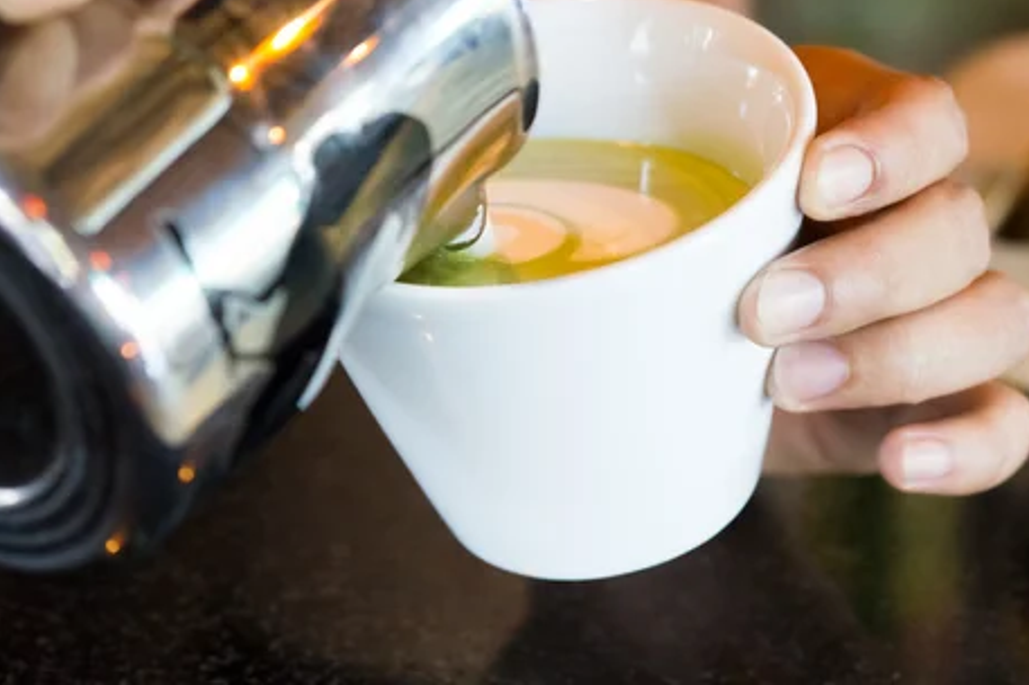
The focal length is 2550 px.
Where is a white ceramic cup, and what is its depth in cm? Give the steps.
Pixel: (618, 341)
Endpoints: (514, 571), (721, 12)
Size in pixels = √((721 − 514)² + (571 − 12)²) = 596 px
True size ≈ 10.2 cm
Depth = focal length × true size ÷ size in pixels = 2550 × 10.2 ÷ 596 = 43.6 cm
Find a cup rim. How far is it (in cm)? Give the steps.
Pixel: (723, 219)
Endpoints: (377, 296), (791, 52)
Size in pixels = √((791 − 377)² + (296 − 52)²) = 481 px
True size ≈ 8.2 cm
Depth = focal length × true size ÷ size in pixels = 2550 × 8.2 ÷ 481 = 43.5 cm
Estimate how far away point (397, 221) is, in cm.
39.9
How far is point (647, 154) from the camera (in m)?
0.488
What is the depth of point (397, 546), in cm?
50.5
